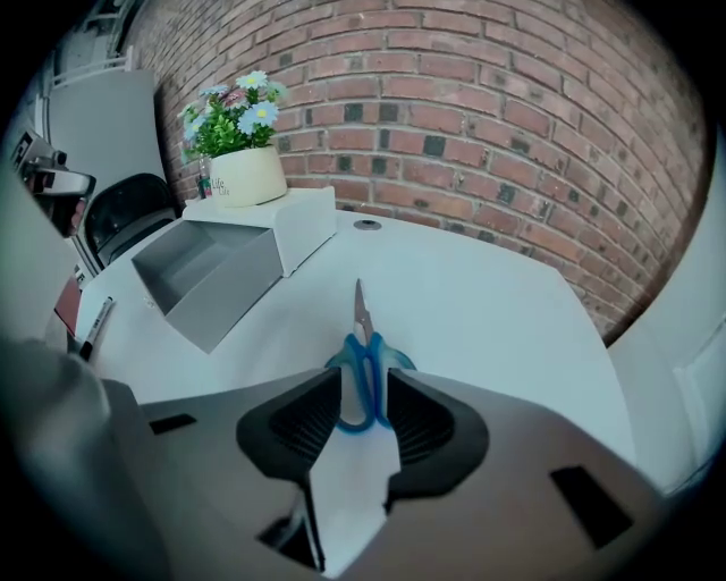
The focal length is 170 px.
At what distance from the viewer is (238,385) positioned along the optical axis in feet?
0.346

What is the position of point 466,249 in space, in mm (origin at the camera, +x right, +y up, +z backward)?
(200, 77, -302)

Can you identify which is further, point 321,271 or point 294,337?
point 321,271

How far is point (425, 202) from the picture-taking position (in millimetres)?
360

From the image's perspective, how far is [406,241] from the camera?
11.96 inches

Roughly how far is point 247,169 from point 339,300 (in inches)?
8.48

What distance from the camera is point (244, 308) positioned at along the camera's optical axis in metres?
0.153

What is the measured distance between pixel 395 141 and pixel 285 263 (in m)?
0.341

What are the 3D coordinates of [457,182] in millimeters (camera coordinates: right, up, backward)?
(201, 229, -308)

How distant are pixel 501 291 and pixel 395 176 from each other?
12.51 inches

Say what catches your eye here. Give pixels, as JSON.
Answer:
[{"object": "scissors", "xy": [362, 352]}, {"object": "box", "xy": [210, 272]}]

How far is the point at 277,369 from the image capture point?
0.396 ft

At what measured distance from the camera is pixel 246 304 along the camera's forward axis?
156mm

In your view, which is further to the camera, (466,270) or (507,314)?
(466,270)

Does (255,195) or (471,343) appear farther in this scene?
(255,195)

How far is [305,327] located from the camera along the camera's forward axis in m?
0.154

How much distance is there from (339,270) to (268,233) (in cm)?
9.9

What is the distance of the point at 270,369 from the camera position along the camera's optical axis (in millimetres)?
120
